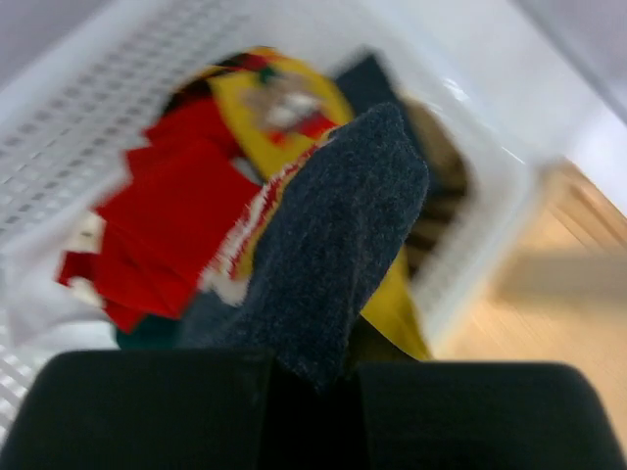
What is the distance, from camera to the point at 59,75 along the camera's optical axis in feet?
0.620

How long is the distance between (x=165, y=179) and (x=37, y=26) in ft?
0.427

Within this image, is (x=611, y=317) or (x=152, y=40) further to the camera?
(x=611, y=317)

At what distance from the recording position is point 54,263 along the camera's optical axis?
25.2cm

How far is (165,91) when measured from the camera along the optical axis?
250mm

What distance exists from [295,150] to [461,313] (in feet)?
0.490

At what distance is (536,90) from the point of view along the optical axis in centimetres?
38.3

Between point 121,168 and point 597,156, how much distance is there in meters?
0.449

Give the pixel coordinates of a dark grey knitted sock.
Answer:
(333, 245)

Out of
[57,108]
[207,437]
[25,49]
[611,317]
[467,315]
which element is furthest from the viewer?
[611,317]

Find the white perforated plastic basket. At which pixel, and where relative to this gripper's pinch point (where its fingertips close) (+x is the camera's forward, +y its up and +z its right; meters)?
[78,127], offset (0.068, 0.081, -0.139)

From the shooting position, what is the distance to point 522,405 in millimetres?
31

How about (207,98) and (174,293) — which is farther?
(207,98)

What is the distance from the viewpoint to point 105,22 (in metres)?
0.194

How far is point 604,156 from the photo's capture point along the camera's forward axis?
0.397 metres

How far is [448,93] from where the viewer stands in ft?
0.838

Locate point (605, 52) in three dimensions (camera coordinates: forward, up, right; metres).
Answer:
(0.403, 0.195, 0.306)

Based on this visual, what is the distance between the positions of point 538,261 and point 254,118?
0.293 meters

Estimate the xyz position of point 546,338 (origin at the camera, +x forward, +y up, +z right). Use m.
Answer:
(0.361, -0.098, 0.217)
